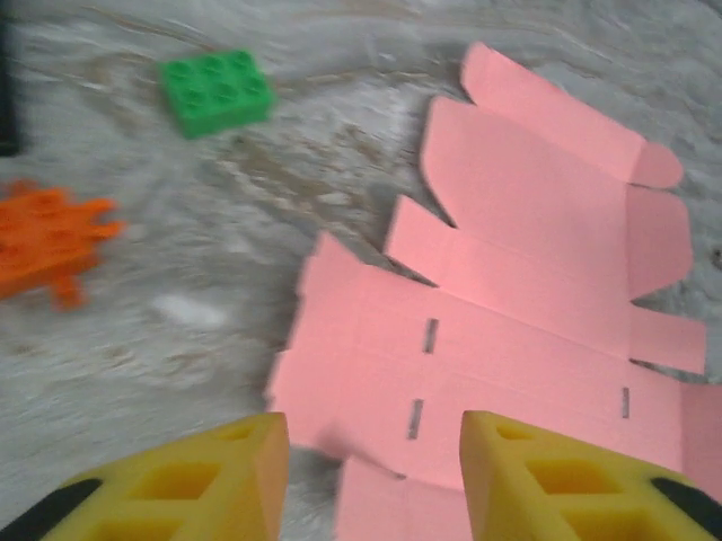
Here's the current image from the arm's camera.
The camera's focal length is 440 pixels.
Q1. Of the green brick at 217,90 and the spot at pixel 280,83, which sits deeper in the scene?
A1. I'd go with the spot at pixel 280,83.

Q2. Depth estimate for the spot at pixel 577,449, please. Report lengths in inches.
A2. I'd say 2.8 in.

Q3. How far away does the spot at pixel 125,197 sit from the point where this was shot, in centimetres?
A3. 20.7 cm or so.

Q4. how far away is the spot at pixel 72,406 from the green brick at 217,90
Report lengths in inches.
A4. About 6.1 in apart.

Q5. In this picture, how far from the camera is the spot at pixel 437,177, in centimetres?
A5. The depth is 27.7 cm.

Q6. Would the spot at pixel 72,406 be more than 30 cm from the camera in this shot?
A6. Nope.

